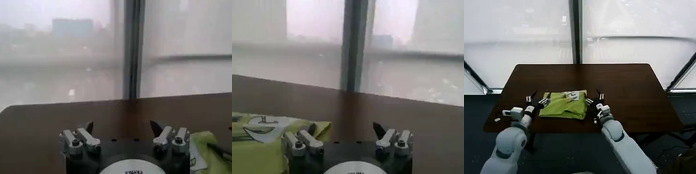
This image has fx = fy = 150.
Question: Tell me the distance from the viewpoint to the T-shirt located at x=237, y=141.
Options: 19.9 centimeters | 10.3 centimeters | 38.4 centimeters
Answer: 19.9 centimeters

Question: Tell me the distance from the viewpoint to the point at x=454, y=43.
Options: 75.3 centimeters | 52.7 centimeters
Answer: 52.7 centimeters

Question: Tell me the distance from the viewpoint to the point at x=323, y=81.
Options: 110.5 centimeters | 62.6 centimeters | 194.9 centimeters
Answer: 62.6 centimeters

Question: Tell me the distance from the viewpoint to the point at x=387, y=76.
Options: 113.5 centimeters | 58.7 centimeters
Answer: 58.7 centimeters

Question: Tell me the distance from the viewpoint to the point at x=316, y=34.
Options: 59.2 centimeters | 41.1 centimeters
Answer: 59.2 centimeters

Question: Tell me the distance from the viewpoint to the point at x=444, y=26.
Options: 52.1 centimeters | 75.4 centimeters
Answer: 52.1 centimeters

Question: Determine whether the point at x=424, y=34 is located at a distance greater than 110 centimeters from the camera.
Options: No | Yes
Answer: No

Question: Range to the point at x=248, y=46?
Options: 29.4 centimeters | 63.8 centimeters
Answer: 63.8 centimeters

